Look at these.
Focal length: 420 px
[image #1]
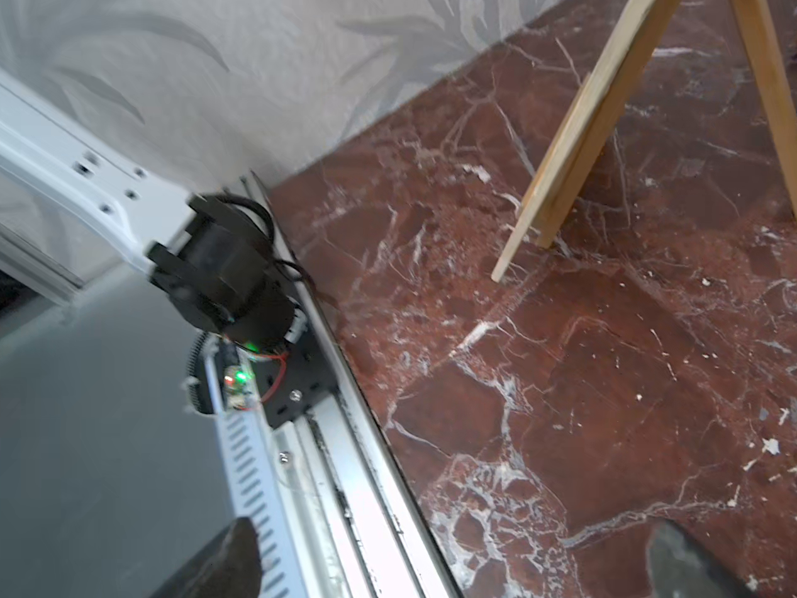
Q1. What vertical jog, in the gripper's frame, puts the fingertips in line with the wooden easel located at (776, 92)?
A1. up: 7.4 cm

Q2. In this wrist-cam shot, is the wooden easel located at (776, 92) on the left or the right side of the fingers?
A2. right

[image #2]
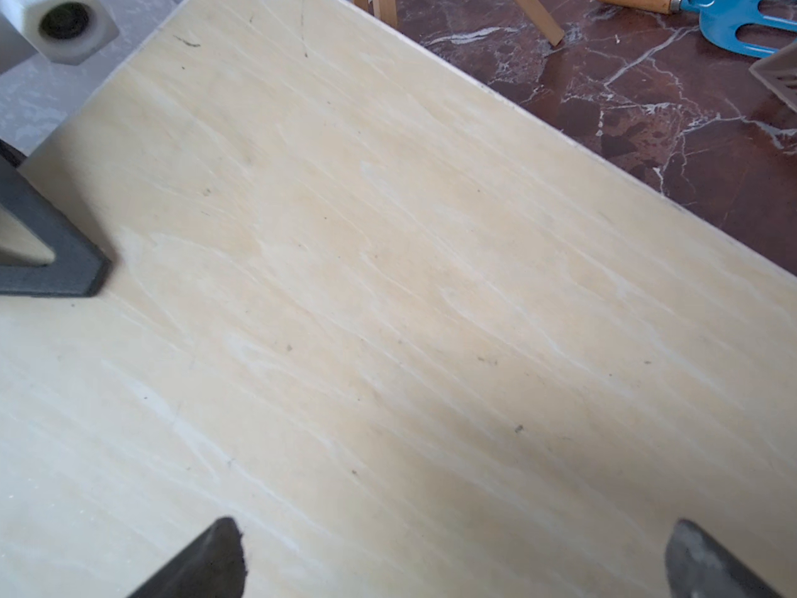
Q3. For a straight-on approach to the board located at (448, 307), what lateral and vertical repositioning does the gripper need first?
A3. left: 0.2 cm and up: 0.9 cm

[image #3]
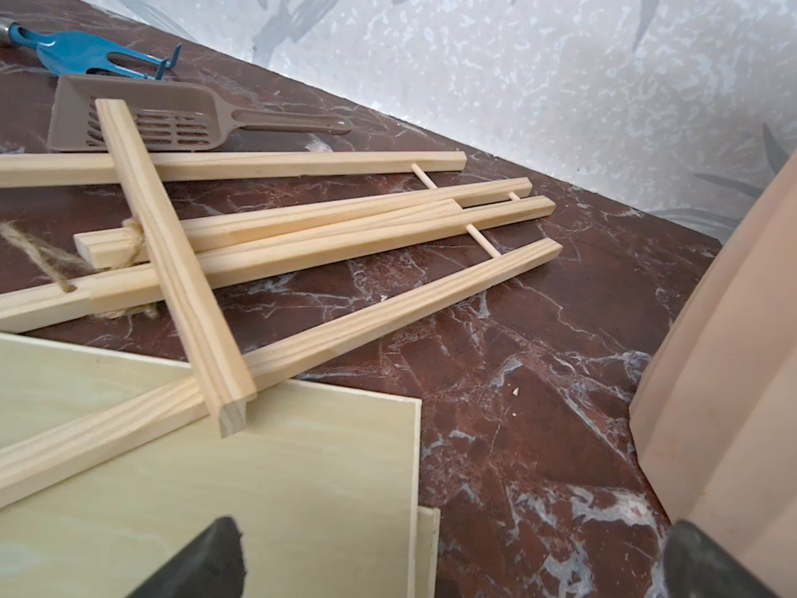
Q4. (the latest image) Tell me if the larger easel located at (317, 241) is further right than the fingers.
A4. no

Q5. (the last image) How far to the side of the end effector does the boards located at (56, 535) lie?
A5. left: 13.9 cm

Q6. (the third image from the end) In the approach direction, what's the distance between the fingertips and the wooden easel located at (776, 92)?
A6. about 26.5 cm

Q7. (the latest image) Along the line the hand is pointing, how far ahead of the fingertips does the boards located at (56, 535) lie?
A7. about 3.4 cm

